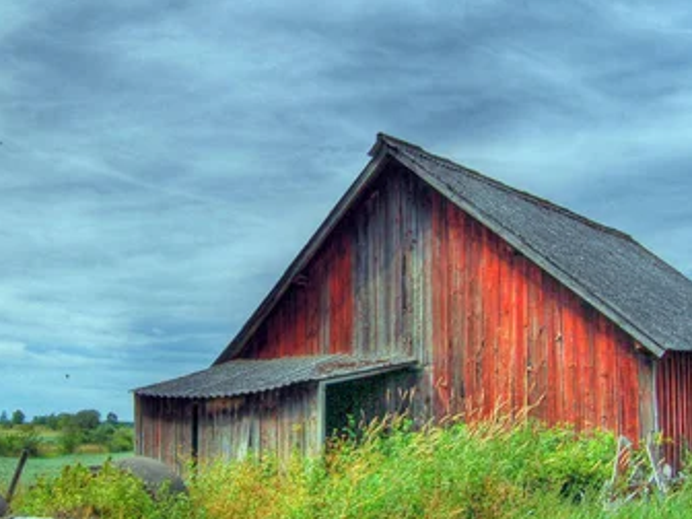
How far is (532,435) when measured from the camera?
49.2ft

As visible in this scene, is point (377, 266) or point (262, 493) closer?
point (262, 493)

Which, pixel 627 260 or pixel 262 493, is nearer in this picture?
pixel 262 493

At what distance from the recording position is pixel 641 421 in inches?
617

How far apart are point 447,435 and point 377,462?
2575 mm

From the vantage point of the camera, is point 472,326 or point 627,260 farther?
point 627,260

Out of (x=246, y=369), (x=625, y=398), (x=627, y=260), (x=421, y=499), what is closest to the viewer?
(x=421, y=499)

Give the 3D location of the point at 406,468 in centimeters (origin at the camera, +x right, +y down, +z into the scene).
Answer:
(72, 249, 1151)

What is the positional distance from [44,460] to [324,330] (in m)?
21.2

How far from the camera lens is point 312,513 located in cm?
1036

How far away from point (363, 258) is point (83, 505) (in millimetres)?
10165

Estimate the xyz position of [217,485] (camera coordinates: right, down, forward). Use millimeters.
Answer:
(-1629, 2858, 12090)

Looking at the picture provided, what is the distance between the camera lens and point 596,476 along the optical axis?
573 inches

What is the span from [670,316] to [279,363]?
293 inches

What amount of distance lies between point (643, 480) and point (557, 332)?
10.4ft

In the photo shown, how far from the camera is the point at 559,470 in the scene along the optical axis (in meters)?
14.3

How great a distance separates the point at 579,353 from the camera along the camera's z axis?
53.9 feet

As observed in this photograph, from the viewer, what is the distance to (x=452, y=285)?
1828cm

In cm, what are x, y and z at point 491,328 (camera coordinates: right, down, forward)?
(261, 125, 1766)

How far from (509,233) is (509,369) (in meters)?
2.44

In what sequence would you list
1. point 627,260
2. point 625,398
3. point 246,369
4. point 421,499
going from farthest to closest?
point 627,260, point 246,369, point 625,398, point 421,499

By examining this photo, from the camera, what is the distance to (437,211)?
1867 cm

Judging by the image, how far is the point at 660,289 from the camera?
21853 mm
